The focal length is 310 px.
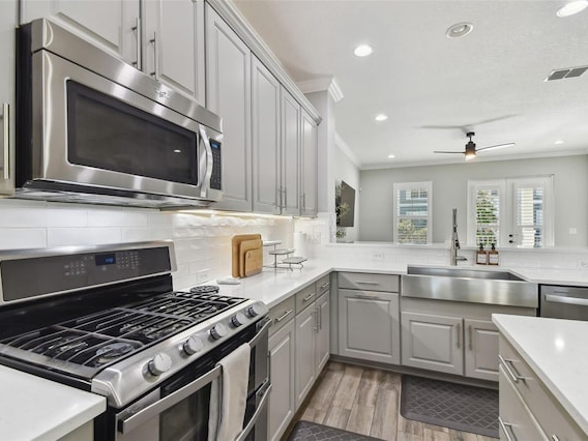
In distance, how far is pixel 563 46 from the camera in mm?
2543

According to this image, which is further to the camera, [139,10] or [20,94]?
[139,10]

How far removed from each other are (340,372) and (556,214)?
6219 millimetres

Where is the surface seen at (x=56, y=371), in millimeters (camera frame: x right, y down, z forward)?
(-588, 373, 778)

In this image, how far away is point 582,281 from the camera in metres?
2.20

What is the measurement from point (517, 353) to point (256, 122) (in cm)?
182

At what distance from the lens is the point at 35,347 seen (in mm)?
896

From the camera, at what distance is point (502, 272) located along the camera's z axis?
277 cm

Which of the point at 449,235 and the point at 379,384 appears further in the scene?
the point at 449,235

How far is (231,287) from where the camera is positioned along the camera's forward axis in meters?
1.92

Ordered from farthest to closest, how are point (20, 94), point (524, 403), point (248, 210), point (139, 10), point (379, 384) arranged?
point (379, 384), point (248, 210), point (139, 10), point (524, 403), point (20, 94)

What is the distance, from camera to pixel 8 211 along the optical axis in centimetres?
105

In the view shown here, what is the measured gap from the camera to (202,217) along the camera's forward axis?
1976mm

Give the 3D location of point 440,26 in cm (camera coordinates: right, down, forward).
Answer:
(108, -144, 231)

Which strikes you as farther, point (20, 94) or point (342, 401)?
point (342, 401)

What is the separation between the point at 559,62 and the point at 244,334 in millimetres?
3540

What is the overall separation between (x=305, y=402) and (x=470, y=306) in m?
1.46

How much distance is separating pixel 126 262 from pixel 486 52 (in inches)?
123

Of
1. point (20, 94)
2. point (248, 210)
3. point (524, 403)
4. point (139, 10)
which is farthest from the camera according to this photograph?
point (248, 210)

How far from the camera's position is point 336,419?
2.07 meters

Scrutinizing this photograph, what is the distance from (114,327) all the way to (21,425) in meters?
0.49

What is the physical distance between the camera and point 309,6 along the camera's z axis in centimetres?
212

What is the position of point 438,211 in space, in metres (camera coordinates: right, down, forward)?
(3.29, -0.20, 7.12)
